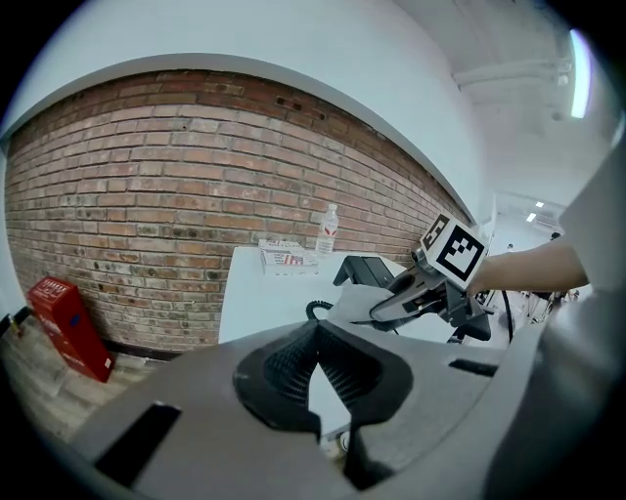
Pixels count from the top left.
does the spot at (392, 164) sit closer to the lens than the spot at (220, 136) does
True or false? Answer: False.
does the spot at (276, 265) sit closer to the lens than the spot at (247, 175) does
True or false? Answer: True.
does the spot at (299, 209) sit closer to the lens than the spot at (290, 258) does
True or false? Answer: False.
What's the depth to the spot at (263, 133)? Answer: 47.3 cm.
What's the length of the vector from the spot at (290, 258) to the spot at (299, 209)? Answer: 26.9 cm.
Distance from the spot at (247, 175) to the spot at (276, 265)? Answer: 37.7 cm.
